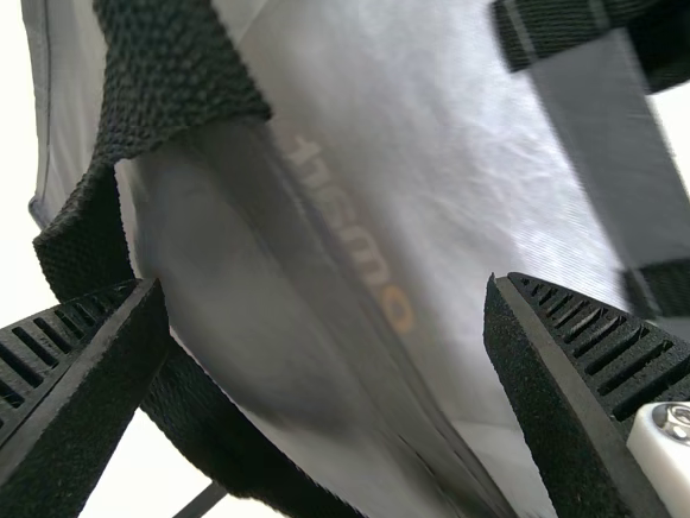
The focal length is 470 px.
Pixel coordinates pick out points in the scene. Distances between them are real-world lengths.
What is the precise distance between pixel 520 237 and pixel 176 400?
0.162 m

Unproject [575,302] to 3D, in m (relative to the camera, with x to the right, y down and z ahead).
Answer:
(0.047, 0.009, 0.094)

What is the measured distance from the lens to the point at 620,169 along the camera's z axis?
0.170 meters

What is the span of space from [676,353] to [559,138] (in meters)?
0.128

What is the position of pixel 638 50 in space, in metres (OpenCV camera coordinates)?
(0.099, -0.070, 0.153)

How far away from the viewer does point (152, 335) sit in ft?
0.357

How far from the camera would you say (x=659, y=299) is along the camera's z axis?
0.594 feet

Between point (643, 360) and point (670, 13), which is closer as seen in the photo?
point (643, 360)

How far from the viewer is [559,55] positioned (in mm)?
165

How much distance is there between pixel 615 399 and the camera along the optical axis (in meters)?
0.070

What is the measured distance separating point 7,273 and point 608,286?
16.74 inches

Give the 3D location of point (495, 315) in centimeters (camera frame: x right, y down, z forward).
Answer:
(3.5, 1.3, 10.8)

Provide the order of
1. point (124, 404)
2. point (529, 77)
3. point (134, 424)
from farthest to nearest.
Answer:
point (134, 424) → point (529, 77) → point (124, 404)

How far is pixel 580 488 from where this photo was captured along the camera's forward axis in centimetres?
6.7

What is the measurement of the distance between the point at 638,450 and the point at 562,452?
0.014 m

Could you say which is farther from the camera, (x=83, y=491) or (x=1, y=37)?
(x=1, y=37)

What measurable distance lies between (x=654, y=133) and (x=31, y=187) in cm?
44.6

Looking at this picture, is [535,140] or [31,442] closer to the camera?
[31,442]

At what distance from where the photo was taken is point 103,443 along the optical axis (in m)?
0.086

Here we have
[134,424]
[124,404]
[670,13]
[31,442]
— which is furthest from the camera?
[134,424]

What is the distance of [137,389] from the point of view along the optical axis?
100 mm

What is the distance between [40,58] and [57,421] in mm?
187

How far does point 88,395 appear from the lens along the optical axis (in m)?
0.080
